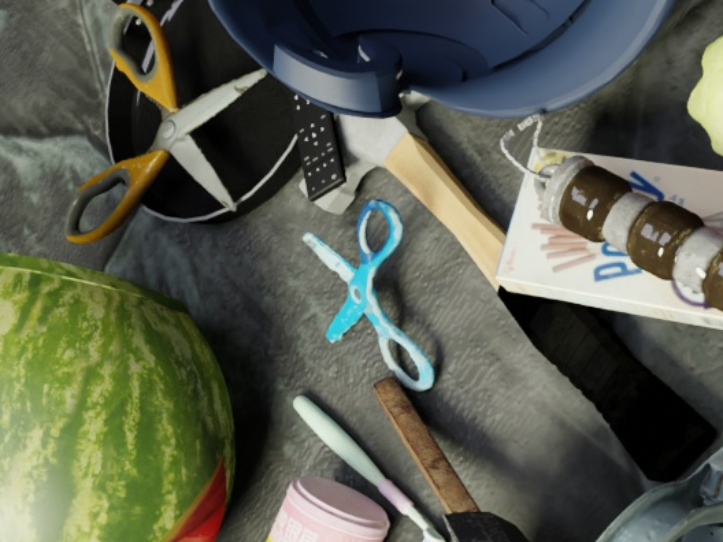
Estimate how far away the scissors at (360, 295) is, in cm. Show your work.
Edges: (369, 200), (415, 391)
True span across the line of sight ≈ 12.4 cm
Apparent span = √((415 - 369)² + (391 - 200)²) = 196 px
Focal length ≈ 1260 px
Depth = focal length · true span / apparent span = 1260 · 12.4 / 196 = 79.7 cm
